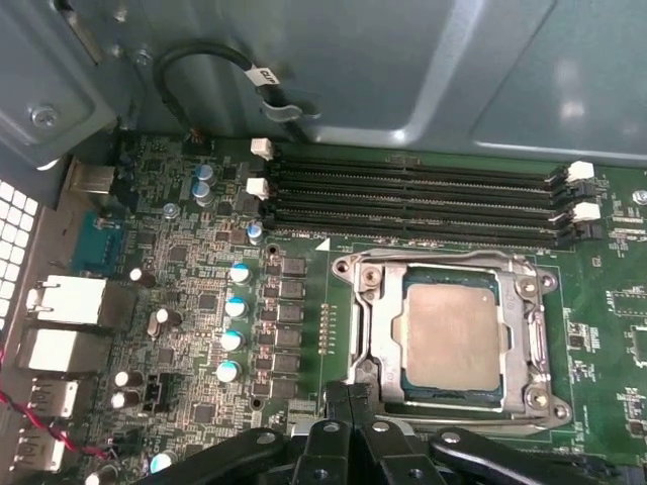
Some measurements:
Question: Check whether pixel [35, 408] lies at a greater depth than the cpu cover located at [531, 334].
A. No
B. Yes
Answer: A

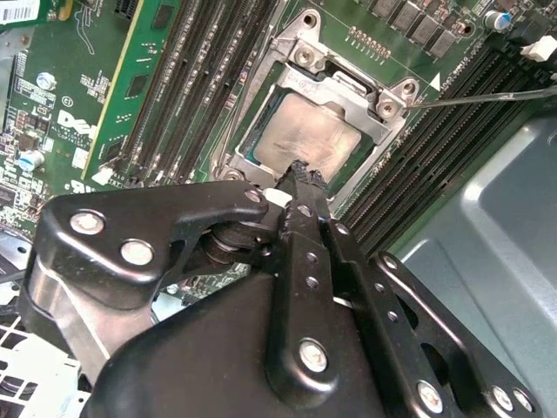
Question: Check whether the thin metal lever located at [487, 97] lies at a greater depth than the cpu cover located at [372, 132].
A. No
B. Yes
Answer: A

